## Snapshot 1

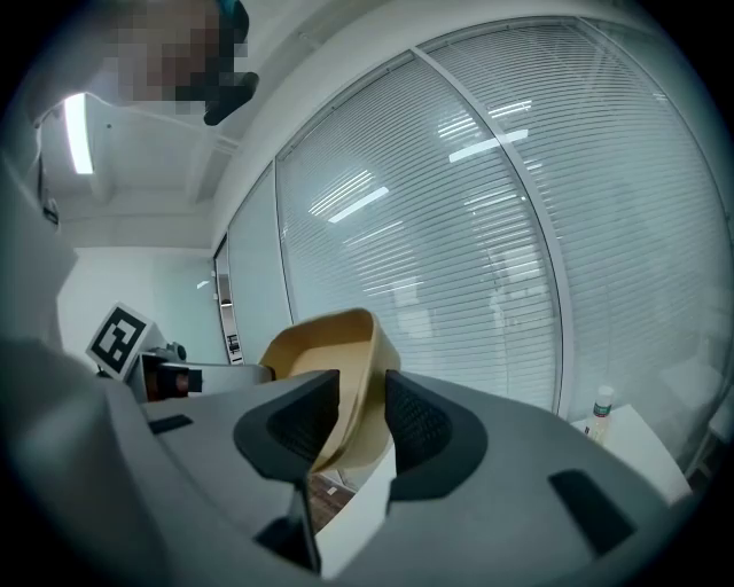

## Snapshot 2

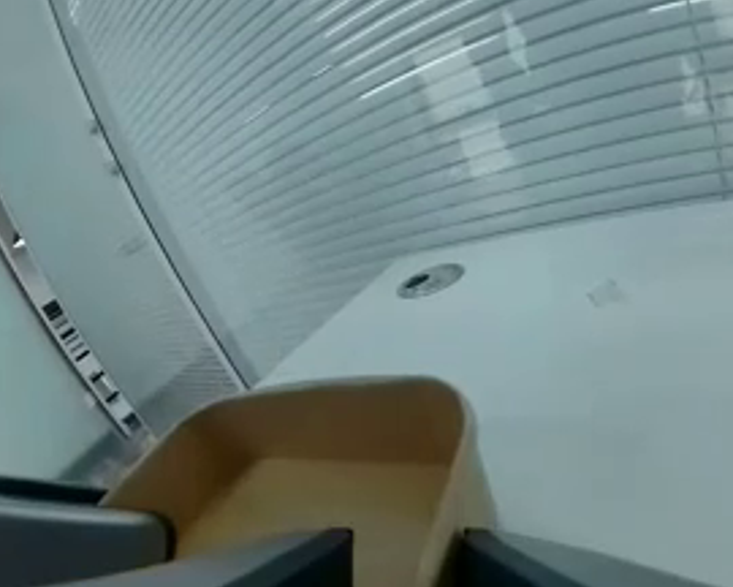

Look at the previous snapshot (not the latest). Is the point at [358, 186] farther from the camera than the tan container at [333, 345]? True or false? True.
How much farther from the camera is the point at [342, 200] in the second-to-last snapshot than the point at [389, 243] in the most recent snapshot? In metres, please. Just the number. 0.164
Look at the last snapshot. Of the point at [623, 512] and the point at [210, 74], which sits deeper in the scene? point at [210, 74]
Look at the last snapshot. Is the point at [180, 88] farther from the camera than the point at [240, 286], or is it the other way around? point at [240, 286]
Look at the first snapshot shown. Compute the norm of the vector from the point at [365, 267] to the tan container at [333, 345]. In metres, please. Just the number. 0.483
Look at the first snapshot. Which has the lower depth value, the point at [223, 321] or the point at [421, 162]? point at [421, 162]
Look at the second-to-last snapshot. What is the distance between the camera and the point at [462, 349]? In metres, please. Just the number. 0.464
